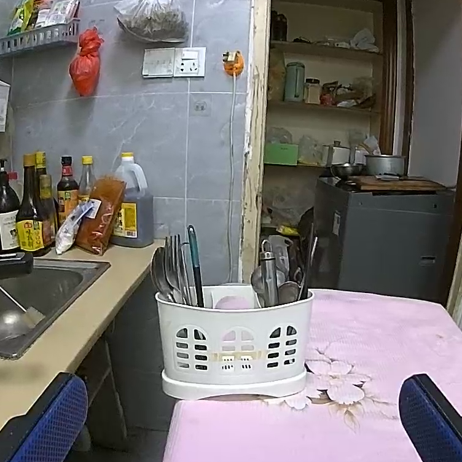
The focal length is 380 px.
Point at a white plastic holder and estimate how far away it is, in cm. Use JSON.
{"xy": [217, 352], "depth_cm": 42.8}
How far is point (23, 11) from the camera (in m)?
0.750
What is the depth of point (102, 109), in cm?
94.9
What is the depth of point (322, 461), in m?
0.357
